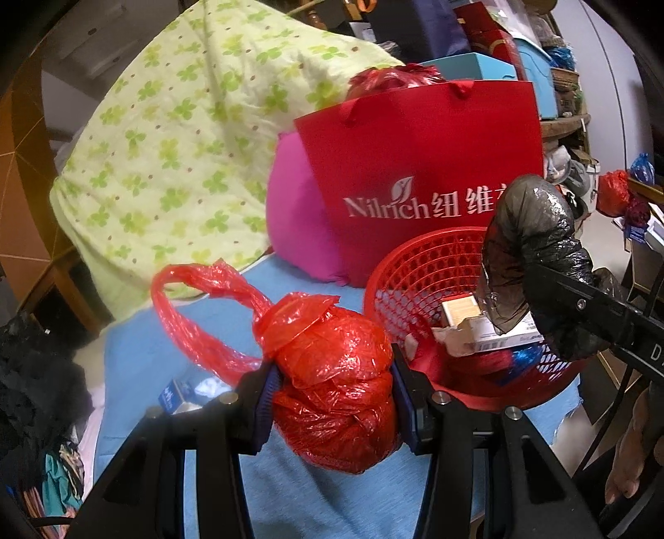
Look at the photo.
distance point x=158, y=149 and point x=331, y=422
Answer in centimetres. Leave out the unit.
114.1
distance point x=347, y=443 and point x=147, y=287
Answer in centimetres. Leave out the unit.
108.8
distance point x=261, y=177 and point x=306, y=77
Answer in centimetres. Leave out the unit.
41.3
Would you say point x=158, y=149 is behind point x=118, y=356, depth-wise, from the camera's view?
yes
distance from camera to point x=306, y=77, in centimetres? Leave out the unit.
52.1
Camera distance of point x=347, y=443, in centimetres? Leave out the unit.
7.8
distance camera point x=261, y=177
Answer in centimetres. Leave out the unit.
84.5
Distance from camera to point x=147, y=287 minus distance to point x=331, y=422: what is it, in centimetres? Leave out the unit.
77.2
